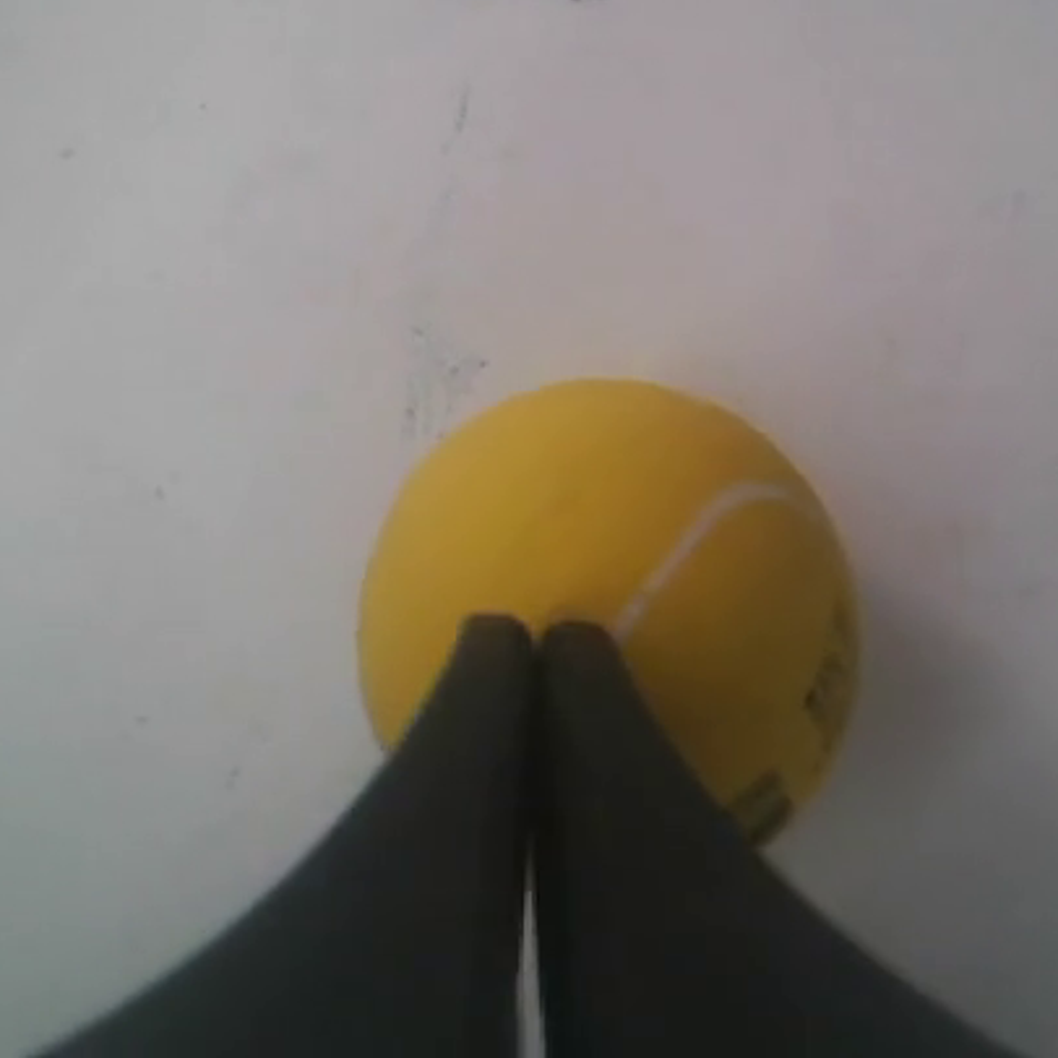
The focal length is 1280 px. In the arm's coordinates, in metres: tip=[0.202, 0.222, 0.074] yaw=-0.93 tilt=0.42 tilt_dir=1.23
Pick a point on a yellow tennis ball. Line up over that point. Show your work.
Yellow tennis ball: pixel (618, 504)
Spot straight below the gripper: (635, 593)
Offset right in the picture ≈ 0.007 m
Offset up in the picture ≈ 0.019 m
Picture right, in the arm's axes = (cos(yaw), sin(yaw)) = (cos(-0.93), sin(-0.93)) = (0.598, -0.802)
Picture up, in the arm's axes = (-sin(yaw), cos(yaw)) = (0.802, 0.598)
Move = offset right × picture right + offset up × picture up = 0.007 × (0.598, -0.802) + 0.019 × (0.802, 0.598) = (0.019, 0.006) m
Target = tip + move = (0.202, 0.222) + (0.019, 0.006) = (0.221, 0.228) m
Distance to move = √(0.019² + 0.006²) = 0.01992 m
Lined up before the move (within 0.02 m)? 0.01992 < 0.02, so yes
